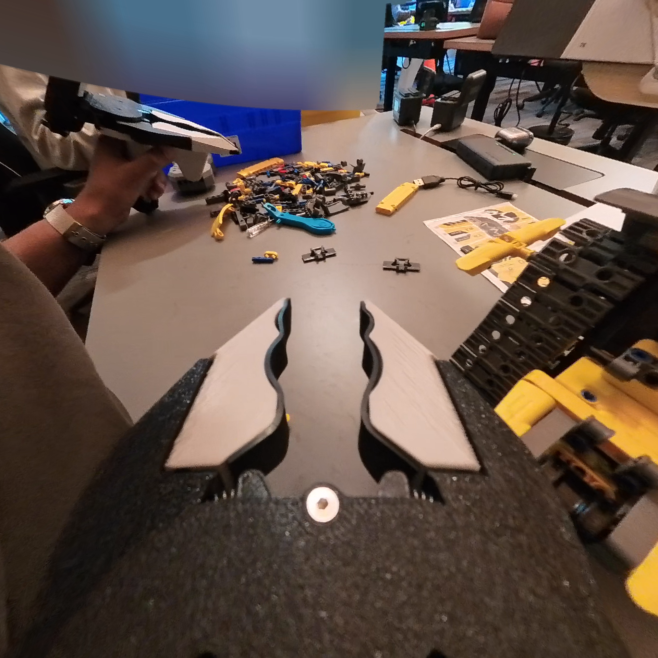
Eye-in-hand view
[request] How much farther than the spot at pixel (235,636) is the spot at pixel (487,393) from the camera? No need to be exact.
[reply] The spot at pixel (487,393) is farther by 13 centimeters.
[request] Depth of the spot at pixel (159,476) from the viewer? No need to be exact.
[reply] 6 centimeters.
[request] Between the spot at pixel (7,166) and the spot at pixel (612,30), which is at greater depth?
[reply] The farther one is the spot at pixel (7,166).
